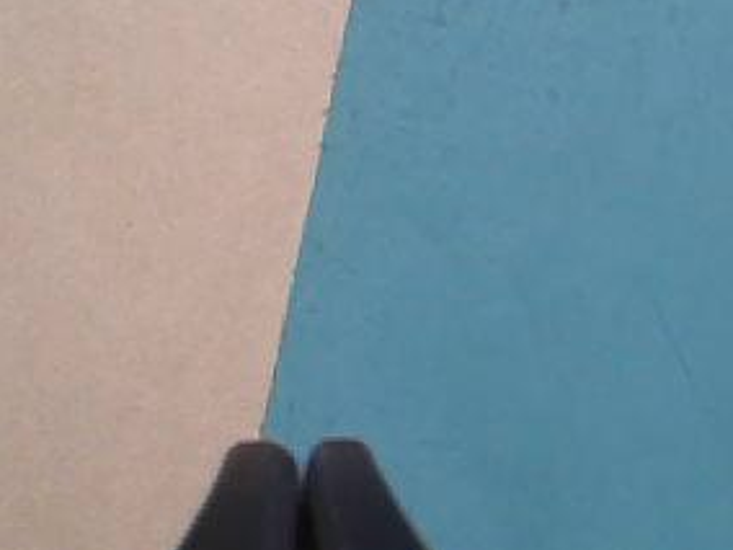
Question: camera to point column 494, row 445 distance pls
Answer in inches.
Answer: 13.6

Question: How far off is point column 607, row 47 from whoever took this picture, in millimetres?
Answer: 397

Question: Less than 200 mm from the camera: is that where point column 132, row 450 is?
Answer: no

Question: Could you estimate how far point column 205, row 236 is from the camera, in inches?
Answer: 13.1

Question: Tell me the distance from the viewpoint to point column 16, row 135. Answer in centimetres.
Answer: 32.3

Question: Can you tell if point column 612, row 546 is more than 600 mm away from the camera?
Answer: no

